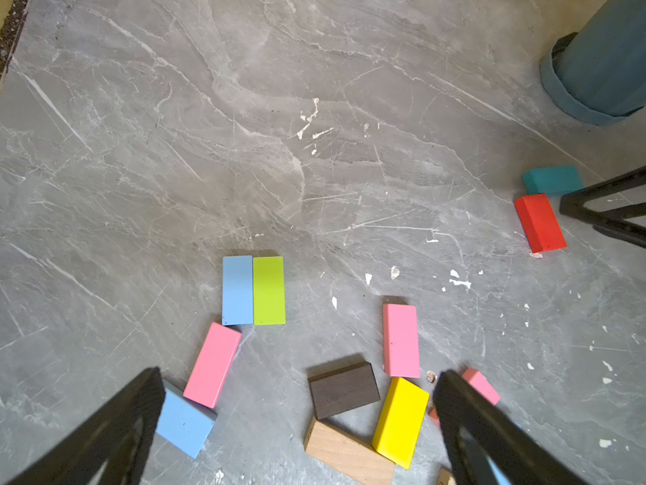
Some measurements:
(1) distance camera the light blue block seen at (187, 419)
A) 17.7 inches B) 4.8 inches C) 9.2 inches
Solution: C
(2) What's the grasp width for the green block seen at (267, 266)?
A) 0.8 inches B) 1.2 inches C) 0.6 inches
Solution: B
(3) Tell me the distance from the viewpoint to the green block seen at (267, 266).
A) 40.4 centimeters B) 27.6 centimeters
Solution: B
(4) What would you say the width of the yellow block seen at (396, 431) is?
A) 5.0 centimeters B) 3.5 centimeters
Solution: B
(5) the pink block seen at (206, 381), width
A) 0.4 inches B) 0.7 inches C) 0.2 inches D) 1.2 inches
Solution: D
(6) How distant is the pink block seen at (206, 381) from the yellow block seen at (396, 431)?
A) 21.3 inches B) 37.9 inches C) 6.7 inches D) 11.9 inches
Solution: C
